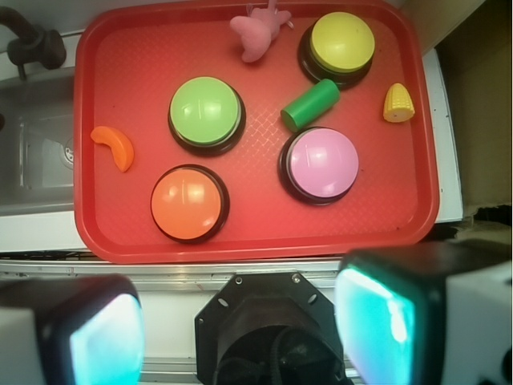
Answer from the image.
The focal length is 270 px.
### In the picture, is the green cylinder further left or further right than the green button near 206,112?
[A] right
[B] left
A

### From the green cylinder, which vertical direction in the image leads to the pink button near 322,164? Select up or down.
[A] up
[B] down
B

### Considering the location of the green cylinder near 312,105, what displacement along the camera's left/right, up/down and forward/back would the red tray near 417,160 need to reach it?
[A] left by 0.132 m, down by 0.055 m and back by 0.022 m
[B] left by 0.132 m, up by 0.055 m and back by 0.022 m
[C] right by 0.132 m, down by 0.055 m and back by 0.022 m
[D] right by 0.132 m, up by 0.055 m and back by 0.022 m
B

### If the red tray near 417,160 were picked up and set down at the pink button near 322,164, which way would it have moved across the image: left or right?
[A] left
[B] right
A

